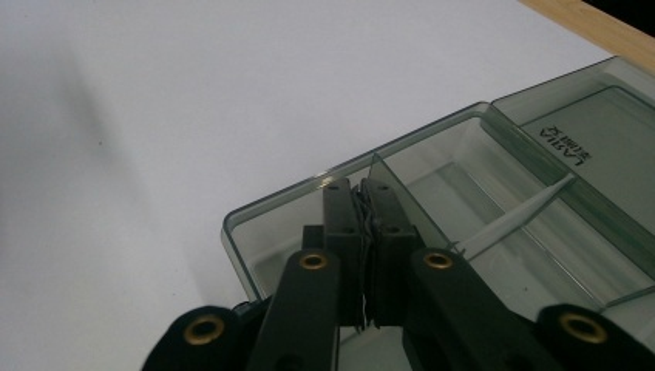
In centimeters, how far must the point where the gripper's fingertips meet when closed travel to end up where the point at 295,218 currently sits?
3.3

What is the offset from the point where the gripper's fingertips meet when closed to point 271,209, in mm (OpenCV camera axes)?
(-29, 2, 8)

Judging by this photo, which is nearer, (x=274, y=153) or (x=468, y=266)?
(x=468, y=266)

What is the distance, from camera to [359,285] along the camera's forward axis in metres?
0.081

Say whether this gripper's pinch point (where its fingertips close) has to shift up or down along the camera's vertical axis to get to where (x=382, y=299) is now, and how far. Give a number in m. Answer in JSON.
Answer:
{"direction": "down", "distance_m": 0.020}

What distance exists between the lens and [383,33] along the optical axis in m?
0.256

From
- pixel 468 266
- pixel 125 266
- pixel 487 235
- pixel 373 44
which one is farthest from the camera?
pixel 373 44

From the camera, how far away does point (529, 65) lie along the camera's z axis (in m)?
0.240

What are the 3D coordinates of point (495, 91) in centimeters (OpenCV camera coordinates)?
(11.2, -6.2, 22.2)

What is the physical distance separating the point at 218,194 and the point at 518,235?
148mm

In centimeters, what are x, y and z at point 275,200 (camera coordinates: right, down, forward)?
(-1.8, 0.5, 12.1)

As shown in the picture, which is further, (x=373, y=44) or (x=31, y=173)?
(x=373, y=44)

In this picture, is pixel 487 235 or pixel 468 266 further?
pixel 487 235

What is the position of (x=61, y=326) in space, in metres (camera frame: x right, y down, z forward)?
(-0.105, 0.056, 0.132)

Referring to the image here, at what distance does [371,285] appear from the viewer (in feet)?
0.271

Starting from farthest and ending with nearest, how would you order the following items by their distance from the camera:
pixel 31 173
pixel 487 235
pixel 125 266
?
pixel 31 173 → pixel 125 266 → pixel 487 235

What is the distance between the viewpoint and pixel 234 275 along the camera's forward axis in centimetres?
14.6

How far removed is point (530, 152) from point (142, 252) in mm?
174

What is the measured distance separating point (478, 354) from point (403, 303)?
0.105 ft

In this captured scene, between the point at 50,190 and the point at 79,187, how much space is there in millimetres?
14

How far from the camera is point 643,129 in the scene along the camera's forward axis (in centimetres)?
20.5

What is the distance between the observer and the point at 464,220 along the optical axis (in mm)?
167

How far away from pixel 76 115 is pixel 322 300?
20.9cm

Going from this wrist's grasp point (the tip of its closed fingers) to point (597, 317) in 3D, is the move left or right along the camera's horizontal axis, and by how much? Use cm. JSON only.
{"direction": "right", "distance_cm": 3.6}

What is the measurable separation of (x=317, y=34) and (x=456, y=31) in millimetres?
109

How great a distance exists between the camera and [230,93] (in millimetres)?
212

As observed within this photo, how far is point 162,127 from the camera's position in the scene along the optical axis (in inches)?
7.61
